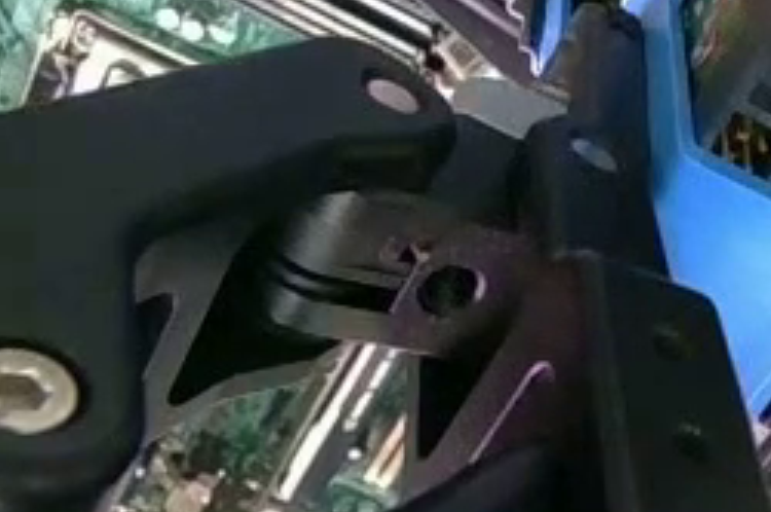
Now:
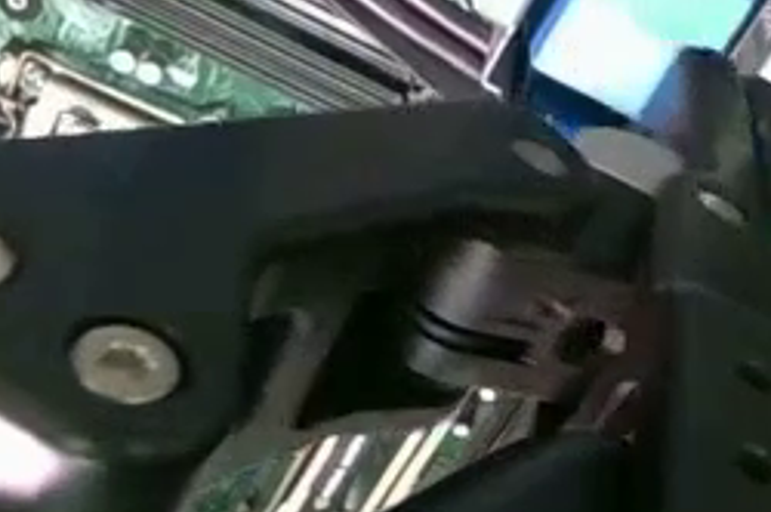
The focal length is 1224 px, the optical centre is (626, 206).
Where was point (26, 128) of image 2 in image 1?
[76, 81]
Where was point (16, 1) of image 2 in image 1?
out of view
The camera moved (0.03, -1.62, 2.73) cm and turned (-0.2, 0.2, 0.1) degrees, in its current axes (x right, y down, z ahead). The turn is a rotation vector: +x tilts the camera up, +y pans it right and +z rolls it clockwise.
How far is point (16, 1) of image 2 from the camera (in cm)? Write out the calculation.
Match in image 1: out of view, so can't triangulate
Depth by eye ~ 32.1 cm
